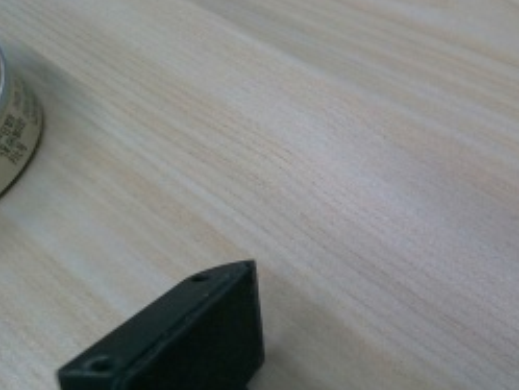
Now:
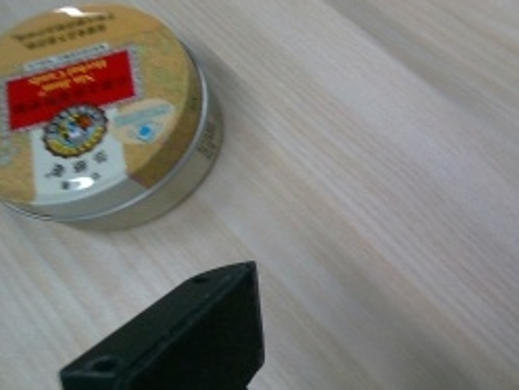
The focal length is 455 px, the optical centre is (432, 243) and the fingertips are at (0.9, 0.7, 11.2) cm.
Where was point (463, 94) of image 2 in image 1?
[342, 67]
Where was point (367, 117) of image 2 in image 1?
[228, 101]
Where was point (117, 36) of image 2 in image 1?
out of view
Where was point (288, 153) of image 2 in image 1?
[127, 149]
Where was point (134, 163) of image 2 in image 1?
out of view
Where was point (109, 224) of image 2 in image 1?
out of view
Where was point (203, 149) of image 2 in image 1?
[2, 148]
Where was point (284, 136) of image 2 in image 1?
[123, 131]
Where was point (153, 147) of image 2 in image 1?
out of view
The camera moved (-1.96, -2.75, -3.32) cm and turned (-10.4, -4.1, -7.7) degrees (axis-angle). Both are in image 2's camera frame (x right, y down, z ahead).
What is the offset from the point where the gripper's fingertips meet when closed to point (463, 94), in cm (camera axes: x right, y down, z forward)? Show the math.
In image 1: (342, 67)
Lens distortion: small
Corrected for the turn = (342, 67) rotated by (10.4, 4.1, 7.7) degrees = (401, -43)
Disparity in y = -43 - 94 = -137 px
Pixels from centre = -43 - 243 = -286 px
Depth = (focal length * move down - pixels from centre * move ahead) / disparity = (455 * (-2.75) - (-286) * (-3.32)) / (-137) = (-1251.25 - 949.52) / (-137) = -2200.77 / (-137) = 16.1 cm
Right of the camera = (x - centre x) * depth / focal length = (463 - 432) * 16.1 / 455 = 1.1 cm
Down from the camera = (y - centre y) * depth / focal length = (94 - 243) * 16.1 / 455 = -5.3 cm
From the fingertips = (right, down, depth) - fingertips = (1.1, -5.3, 16.1) - (0.9, 0.7, 11.2) = (0.2, -6.0, 4.9) cm
Between the fingers? no
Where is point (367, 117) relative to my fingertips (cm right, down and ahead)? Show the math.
In image 1: (228, 101)
Lens distortion: small
Corrected for the turn = (228, 101) rotated by (10.4, 4.1, 7.7) degrees = (278, -17)
Disparity in y = -17 - 117 = -134 px
Pixels from centre = -17 - 243 = -260 px
Depth = (focal length * move down - pixels from centre * move ahead) / disparity = (455 * (-2.75) - (-260) * (-3.32)) / (-134) = (-1251.25 - 863.2) / (-134) = -2114.45 / (-134) = 15.8 cm
Right of the camera = (x - centre x) * depth / focal length = (367 - 432) * 15.8 / 455 = -2.3 cm
Down from the camera = (y - centre y) * depth / focal length = (117 - 243) * 15.8 / 455 = -4.4 cm
From the fingertips = (right, down, depth) - fingertips = (-2.3, -4.4, 15.8) - (0.9, 0.7, 11.2) = (-3.2, -5.1, 4.6) cm
Between the fingers? no
